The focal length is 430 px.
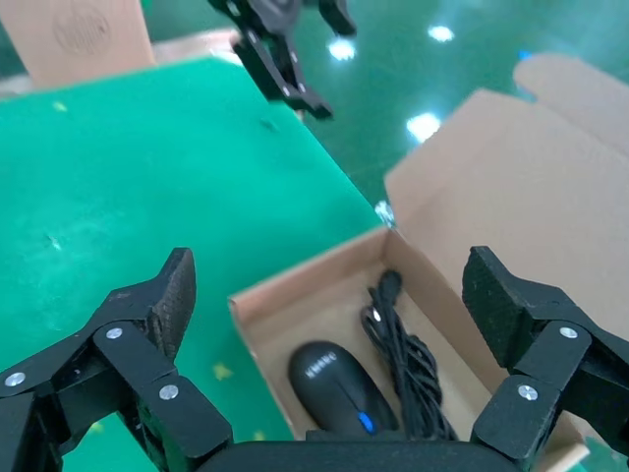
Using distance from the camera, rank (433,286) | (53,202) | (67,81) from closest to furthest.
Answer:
(433,286) < (53,202) < (67,81)

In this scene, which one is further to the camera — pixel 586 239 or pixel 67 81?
pixel 67 81

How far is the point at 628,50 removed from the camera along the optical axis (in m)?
1.807

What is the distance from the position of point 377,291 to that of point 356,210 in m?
0.114

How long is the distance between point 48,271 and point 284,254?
0.767 feet

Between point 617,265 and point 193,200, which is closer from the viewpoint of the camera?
point 617,265

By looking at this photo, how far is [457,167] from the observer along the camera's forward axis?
1.195 feet

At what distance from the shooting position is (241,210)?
0.474 meters

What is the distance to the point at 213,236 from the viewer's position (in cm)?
45.2

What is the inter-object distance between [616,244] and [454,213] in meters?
0.115

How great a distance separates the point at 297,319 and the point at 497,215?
0.637 feet

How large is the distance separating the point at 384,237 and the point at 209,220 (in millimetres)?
190

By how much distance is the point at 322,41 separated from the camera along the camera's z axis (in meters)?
1.654

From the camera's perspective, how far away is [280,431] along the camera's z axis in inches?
13.57

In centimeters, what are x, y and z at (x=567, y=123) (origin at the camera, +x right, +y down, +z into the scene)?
(19.7, -8.8, 33.6)

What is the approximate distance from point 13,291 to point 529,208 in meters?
0.463

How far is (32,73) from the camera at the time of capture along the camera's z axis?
119.8 centimetres

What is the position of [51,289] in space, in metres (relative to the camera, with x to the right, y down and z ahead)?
(-0.253, 0.051, 0.403)

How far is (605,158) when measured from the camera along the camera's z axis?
0.322m

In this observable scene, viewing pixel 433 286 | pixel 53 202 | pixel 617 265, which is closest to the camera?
pixel 617 265

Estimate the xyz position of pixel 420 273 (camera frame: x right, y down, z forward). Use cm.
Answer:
(9.4, 3.4, 38.6)

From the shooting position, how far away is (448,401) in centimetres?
36.1

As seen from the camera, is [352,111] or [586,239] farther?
[352,111]
